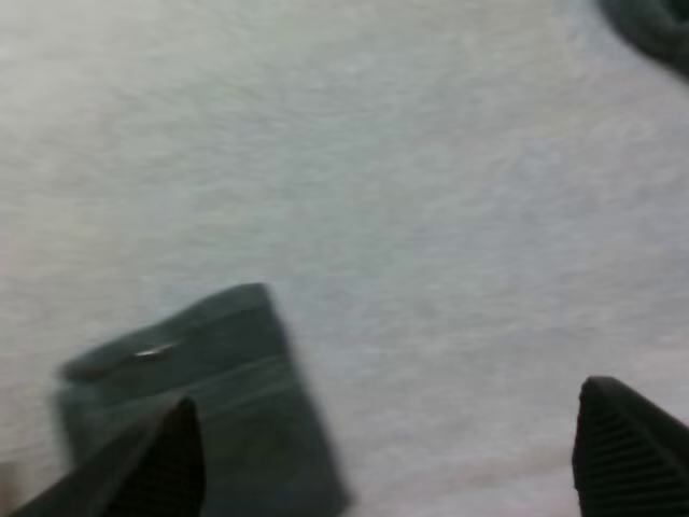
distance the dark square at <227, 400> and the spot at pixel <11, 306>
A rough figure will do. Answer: 6 inches.
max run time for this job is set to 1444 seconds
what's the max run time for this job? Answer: 1444 seconds
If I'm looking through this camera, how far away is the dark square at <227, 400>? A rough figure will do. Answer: 15 inches.
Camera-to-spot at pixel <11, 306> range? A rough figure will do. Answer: 17 inches.
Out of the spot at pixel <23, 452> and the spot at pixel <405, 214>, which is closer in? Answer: The spot at pixel <23, 452>.
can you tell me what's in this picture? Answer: a blurry view of a pale surface with a dark greenish-grey, squarish cloth-like item at the lower left, a bit of another dark thing at the top right, and two dark gripper fingers at the bottom.
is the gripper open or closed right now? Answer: it's open, with a wide gap between the two fingers.
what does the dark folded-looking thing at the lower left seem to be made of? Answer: fabric, by the look of it
